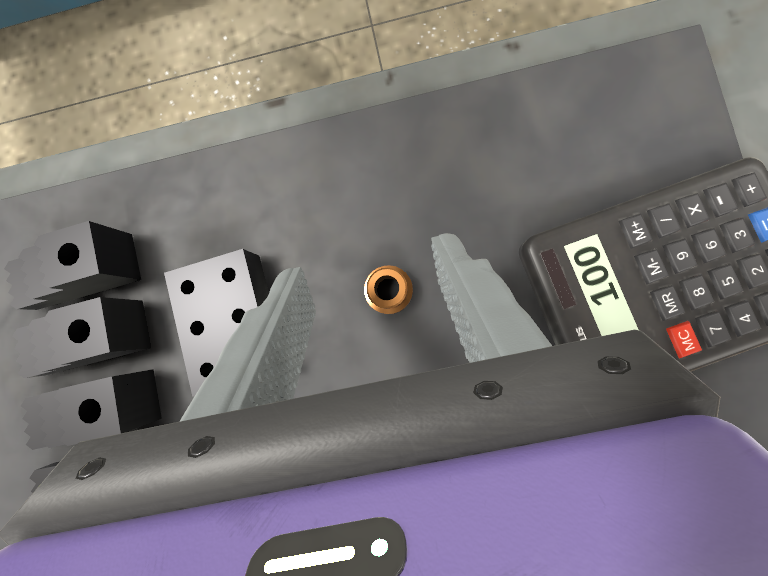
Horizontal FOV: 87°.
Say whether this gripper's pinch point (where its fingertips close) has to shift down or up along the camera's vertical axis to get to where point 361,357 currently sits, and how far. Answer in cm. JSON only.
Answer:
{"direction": "down", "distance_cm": 4.9}

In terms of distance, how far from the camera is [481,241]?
0.25 meters

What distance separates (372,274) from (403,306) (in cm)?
2.8

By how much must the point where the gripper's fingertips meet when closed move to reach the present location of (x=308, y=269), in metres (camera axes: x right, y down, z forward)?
(-0.043, -0.006, 0.074)

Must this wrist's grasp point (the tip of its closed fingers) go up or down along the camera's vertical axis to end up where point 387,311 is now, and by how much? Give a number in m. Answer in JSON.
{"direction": "down", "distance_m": 0.020}

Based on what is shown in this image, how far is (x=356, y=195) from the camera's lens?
261 mm

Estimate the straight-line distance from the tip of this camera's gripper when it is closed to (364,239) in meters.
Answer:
0.08

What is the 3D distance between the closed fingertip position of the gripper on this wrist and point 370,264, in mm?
72

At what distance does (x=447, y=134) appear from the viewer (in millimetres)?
259

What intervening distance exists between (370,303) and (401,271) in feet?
0.09

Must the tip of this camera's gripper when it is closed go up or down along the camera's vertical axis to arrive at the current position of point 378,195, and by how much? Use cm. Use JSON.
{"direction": "up", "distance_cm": 5.4}

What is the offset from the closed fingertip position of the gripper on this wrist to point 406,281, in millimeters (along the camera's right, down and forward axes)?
(19, 2, 63)

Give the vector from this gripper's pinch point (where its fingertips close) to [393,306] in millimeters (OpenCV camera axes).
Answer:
(11, 16, 50)

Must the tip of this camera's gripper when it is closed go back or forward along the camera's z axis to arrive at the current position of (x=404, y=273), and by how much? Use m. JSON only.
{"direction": "forward", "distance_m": 0.063}

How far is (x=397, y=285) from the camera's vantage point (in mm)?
254

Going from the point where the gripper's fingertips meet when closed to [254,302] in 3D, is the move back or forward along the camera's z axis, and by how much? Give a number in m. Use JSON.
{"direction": "forward", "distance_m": 0.050}

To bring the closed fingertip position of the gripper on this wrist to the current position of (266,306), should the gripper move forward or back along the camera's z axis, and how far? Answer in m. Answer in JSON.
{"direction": "back", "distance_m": 0.039}

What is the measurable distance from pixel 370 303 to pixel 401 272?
2.7 centimetres

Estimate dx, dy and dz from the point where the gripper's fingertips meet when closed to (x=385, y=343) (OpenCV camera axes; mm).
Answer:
(7, 40, 66)

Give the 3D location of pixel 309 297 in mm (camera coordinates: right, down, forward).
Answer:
(-33, 4, 182)
